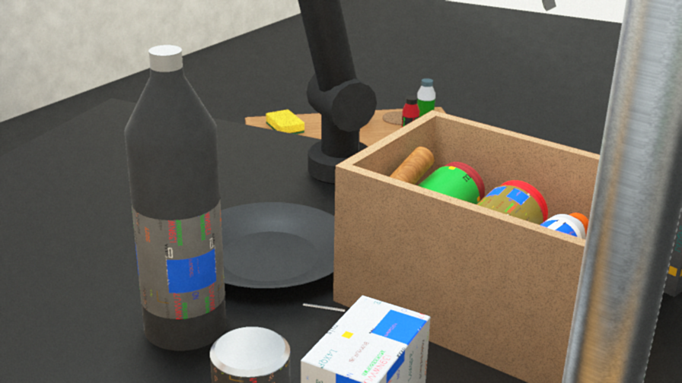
Input: The bottle near <176, 208> is how far from the camera?
Output: 86.1cm.
Input: Quick one: the plate near <276, 245> nearer the lens than the spot at pixel <658, 351>? (Y/N)
Output: N.
Input: which one closer to camera, the spot at pixel <351, 368> or the spot at pixel <345, 285>?
Output: The spot at pixel <351, 368>.
Input: Does the spot at pixel <435, 207> fall at a range of less than 40cm from the camera? (Y/N)
Output: N.
Input: What's the range from the camera to the spot at pixel <559, 265>?
Output: 82.8cm.
Input: please estimate depth for the spot at pixel <473, 279>
Output: 89.3cm.
